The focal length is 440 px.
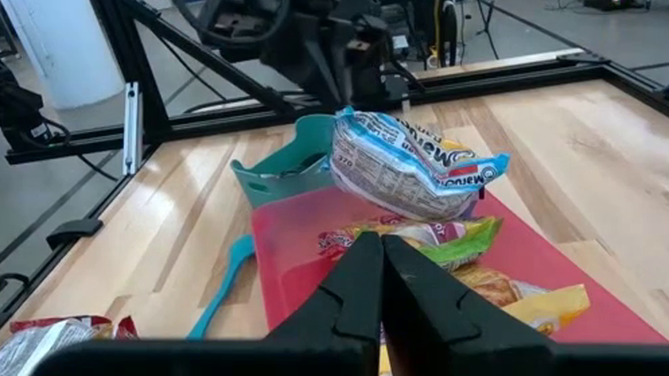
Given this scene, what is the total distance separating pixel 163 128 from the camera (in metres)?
0.74

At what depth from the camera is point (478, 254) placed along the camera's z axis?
28.2cm

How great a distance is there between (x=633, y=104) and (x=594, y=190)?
0.24 metres

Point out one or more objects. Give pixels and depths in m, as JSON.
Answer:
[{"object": "table", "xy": [233, 321], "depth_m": 0.362}]

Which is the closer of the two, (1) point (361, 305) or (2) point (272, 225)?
(1) point (361, 305)

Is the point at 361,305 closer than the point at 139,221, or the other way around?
the point at 361,305

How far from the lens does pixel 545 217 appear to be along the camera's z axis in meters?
0.41

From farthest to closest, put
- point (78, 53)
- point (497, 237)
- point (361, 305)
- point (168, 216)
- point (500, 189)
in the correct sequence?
point (78, 53) → point (168, 216) → point (500, 189) → point (497, 237) → point (361, 305)

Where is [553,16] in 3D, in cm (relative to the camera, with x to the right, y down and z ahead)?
(220.1, -171.4, 429.6)

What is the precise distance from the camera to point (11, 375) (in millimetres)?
288

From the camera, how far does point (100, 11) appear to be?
0.64 m

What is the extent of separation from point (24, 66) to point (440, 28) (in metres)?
3.87

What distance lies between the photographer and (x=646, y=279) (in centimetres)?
32.6

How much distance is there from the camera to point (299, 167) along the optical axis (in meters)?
0.56

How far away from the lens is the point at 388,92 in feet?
2.31

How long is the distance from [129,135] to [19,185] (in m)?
2.93

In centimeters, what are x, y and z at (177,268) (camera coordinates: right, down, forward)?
(-15.5, 7.9, 43.5)

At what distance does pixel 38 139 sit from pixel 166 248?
0.48 m
